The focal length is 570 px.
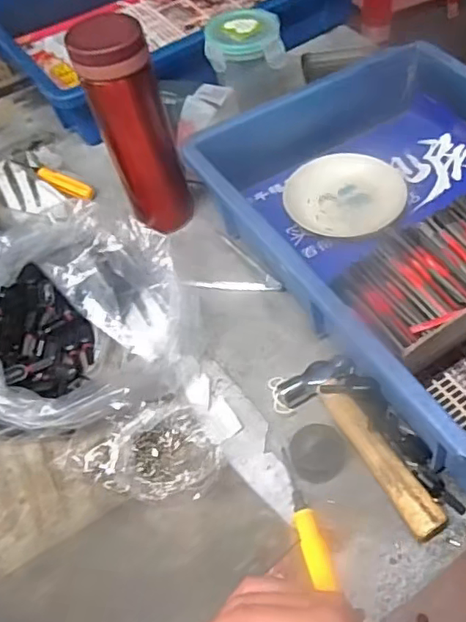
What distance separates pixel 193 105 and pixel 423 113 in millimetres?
248

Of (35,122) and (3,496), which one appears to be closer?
(3,496)

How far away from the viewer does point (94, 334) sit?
50.5 cm

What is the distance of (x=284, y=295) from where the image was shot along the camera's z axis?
522 millimetres

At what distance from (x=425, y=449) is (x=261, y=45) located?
43.0 cm

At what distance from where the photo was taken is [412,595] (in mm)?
350

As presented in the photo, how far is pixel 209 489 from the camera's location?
41.5 cm

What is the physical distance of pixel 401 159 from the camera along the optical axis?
604 mm

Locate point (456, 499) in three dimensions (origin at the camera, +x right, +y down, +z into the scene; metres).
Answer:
(0.156, 0.132, 0.379)

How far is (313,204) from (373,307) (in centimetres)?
15.4

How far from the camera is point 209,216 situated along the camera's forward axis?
0.607 metres

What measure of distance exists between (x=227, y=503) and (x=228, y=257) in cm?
24.4

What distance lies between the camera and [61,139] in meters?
0.707

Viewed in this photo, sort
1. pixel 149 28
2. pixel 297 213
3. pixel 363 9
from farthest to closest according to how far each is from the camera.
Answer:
pixel 363 9, pixel 149 28, pixel 297 213

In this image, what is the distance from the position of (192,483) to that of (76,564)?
93 mm

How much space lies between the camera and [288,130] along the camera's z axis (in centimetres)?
60.1

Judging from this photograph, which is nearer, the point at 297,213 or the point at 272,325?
the point at 272,325

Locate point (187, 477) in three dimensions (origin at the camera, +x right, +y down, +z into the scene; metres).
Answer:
(-0.032, 0.123, 0.423)

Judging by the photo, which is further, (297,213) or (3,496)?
(297,213)

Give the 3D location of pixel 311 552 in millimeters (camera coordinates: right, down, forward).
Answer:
(53, 161, 370)

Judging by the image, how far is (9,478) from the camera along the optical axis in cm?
45.2

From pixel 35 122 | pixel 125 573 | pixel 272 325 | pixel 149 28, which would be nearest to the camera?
pixel 125 573

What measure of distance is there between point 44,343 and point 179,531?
20.5 cm
